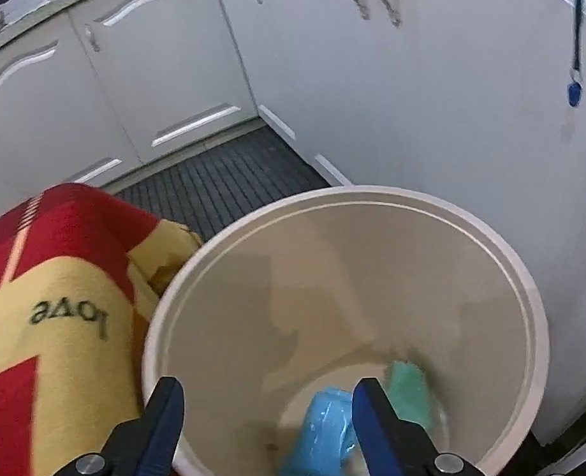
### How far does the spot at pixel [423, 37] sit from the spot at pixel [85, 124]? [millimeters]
1173 mm.

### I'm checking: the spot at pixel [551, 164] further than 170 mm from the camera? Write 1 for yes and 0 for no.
1

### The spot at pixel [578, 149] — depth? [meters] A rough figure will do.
0.27 m.

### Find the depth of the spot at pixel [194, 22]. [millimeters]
1137 mm.

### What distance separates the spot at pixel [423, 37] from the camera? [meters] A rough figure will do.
0.40 m.

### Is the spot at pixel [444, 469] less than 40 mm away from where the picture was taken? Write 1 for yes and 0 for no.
0

